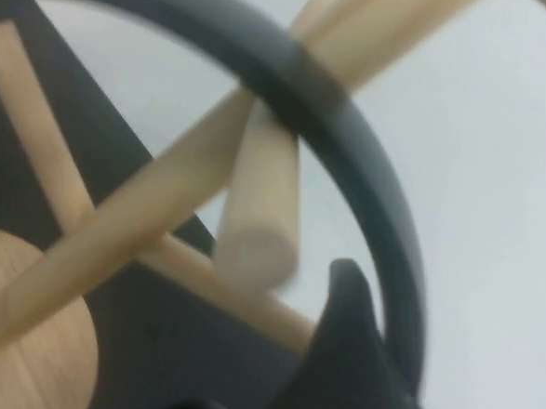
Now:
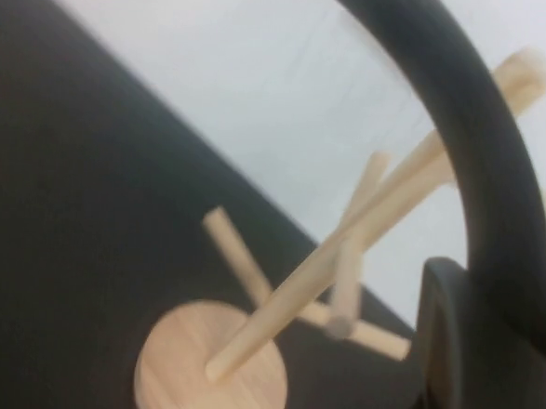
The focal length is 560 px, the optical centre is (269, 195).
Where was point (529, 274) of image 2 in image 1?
on the gripper
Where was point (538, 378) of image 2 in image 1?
on the gripper
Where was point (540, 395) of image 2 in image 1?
on the gripper
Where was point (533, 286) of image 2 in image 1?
on the gripper
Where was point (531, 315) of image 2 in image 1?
on the gripper
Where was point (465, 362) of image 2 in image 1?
on the gripper
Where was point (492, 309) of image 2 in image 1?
on the gripper
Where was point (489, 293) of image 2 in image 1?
on the gripper
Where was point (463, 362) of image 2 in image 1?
on the gripper
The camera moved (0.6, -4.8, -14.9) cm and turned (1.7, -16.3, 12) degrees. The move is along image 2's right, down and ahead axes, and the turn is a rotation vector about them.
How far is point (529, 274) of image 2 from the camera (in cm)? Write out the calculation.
Same point in image 1: it moves with the camera, so can't triangulate
Estimated depth ≈ 9.5 cm
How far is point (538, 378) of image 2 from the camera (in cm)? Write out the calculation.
Same point in image 1: it moves with the camera, so can't triangulate
Estimated depth ≈ 6.8 cm
